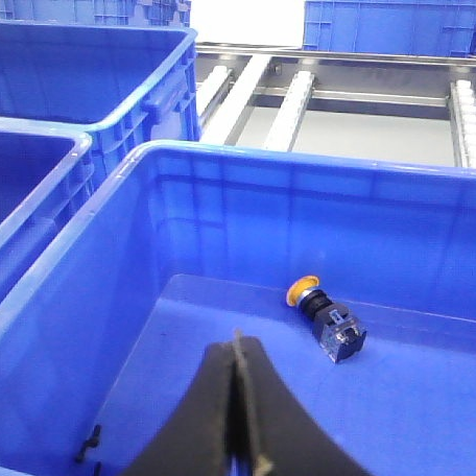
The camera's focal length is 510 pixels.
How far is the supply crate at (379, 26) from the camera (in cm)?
124.6
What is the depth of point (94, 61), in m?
0.792
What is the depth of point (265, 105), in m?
1.060
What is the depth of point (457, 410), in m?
0.425
